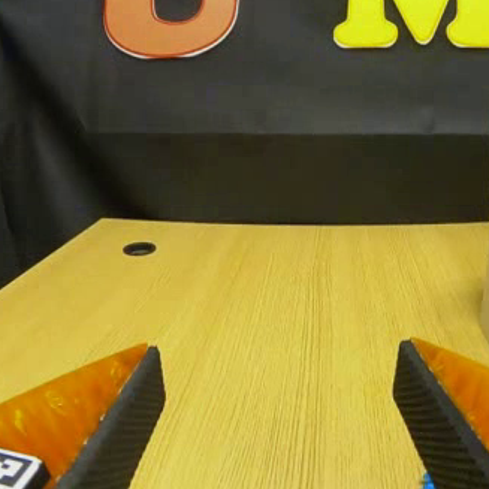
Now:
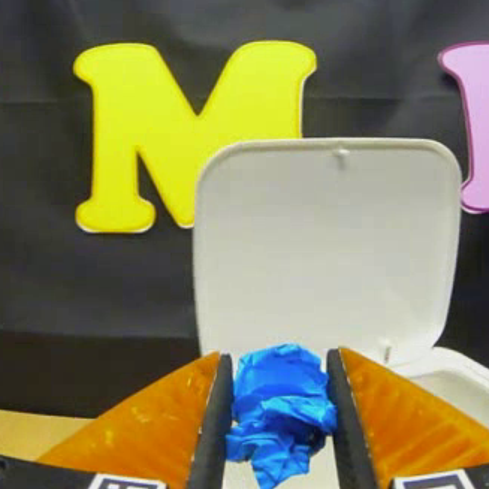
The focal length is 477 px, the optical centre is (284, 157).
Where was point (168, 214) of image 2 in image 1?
[409, 33]
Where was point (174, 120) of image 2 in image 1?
out of view
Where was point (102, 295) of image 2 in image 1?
[356, 100]
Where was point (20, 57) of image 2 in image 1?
out of view
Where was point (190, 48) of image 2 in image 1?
out of view
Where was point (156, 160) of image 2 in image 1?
out of view
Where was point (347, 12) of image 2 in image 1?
out of view
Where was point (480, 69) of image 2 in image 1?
out of view
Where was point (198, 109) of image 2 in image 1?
out of view
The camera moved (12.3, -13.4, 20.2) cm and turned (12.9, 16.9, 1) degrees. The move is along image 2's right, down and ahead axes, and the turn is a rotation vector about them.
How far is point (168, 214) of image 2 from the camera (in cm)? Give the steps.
Same point in image 1: (409, 33)
Lens distortion: too large to triangulate
Depth ≈ 60.0 cm
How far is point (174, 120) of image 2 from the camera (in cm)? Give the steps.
Same point in image 1: out of view, so can't triangulate
Depth ≈ 61.4 cm
